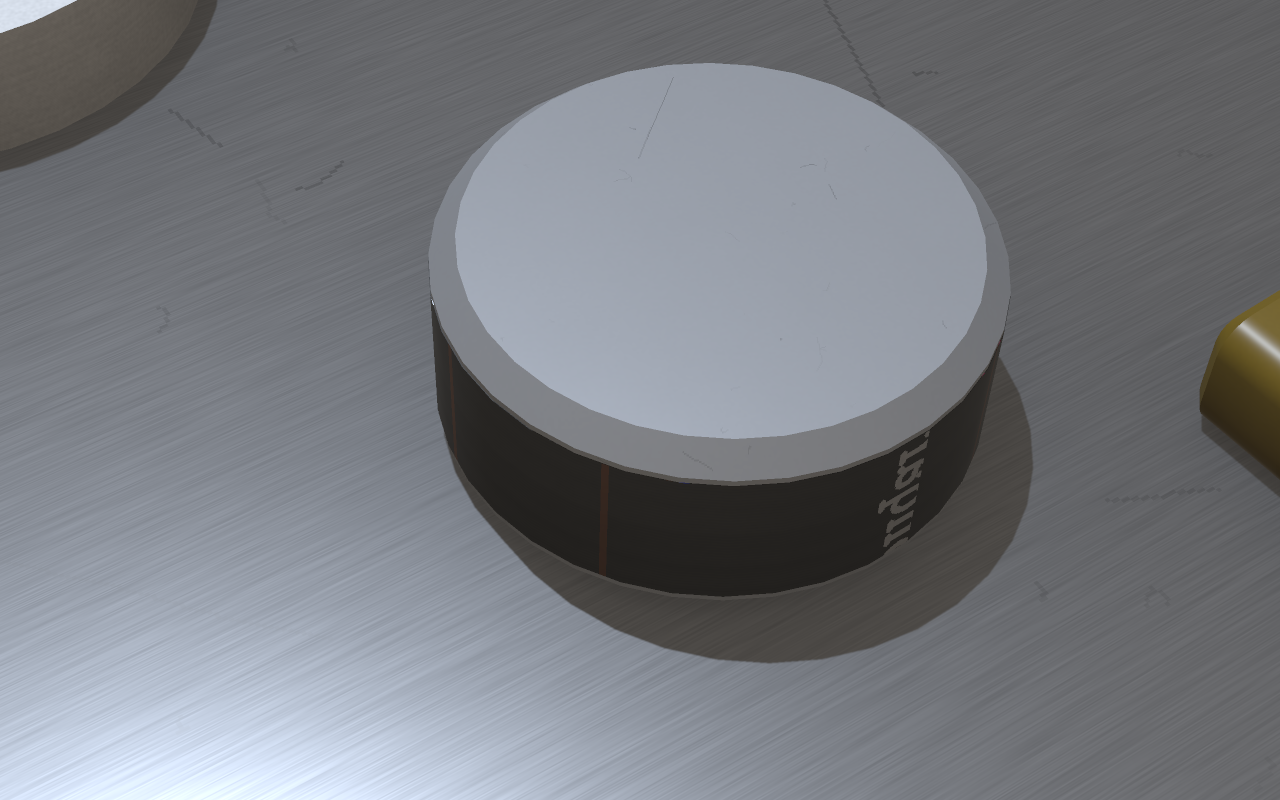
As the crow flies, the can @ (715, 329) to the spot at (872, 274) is 25 millimeters.
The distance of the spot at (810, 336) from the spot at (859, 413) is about 15 millimeters.
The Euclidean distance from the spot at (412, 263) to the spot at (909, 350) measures 96 millimeters.
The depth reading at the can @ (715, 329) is 297 millimeters.
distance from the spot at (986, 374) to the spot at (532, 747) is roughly 82 millimeters
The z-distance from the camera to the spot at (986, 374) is 301 millimeters.
